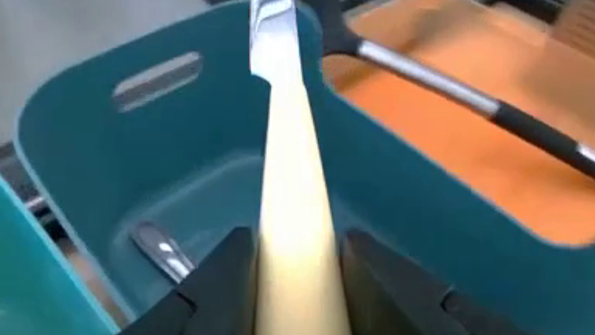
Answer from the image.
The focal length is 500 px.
**What's the as-the-crow-flies distance from the spot at (522,306) to the spot at (126,53), in cm?**
25.2 cm

**Can you tell me whether the spot at (301,225) or the spot at (126,53) is closer to the camera?**
the spot at (301,225)

**Which object, the spot at (474,73) or the spot at (282,332), has more distance to the camera?**
the spot at (474,73)

**Say the depth of the spot at (428,20). [cm]**
45.6 cm

**Estimate the distance between the camera and the spot at (522,306). [cm]**
27.2 cm

**Depth to the spot at (529,276), please. [cm]**
26.3 cm

